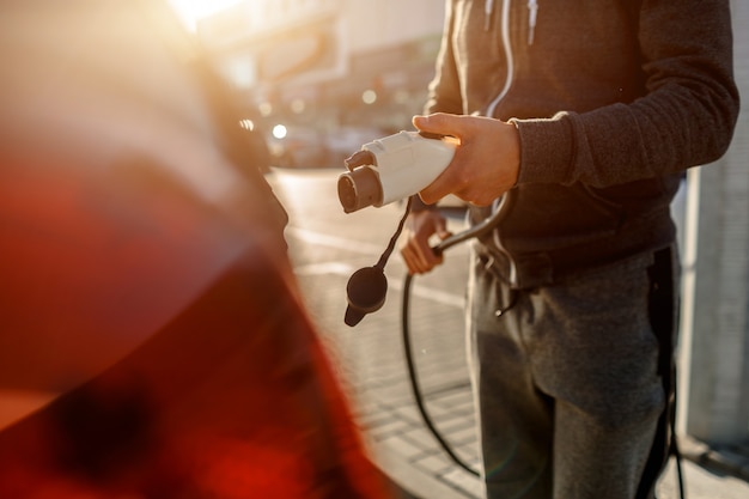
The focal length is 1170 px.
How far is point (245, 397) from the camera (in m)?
1.284
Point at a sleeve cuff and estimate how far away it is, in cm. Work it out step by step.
Pixel: (546, 150)
Edges: (544, 182), (547, 119)
Apparent size = sqrt((547 - 544)**2 + (182 - 119)**2) = 63 px
True size ~ 7.4 cm
Distance from the camera = focal length * true size / apparent size = 1170 * 7.4 / 63 = 137.4 cm
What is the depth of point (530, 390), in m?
1.706
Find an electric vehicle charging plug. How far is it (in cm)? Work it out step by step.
Pixel: (394, 169)
Edges: (339, 194), (456, 140)
Apparent size = sqrt((456 - 339)**2 + (194 - 140)**2) = 129 px
True size ~ 13.7 cm
Distance from the camera = focal length * true size / apparent size = 1170 * 13.7 / 129 = 124.3 cm
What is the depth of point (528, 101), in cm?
160.9
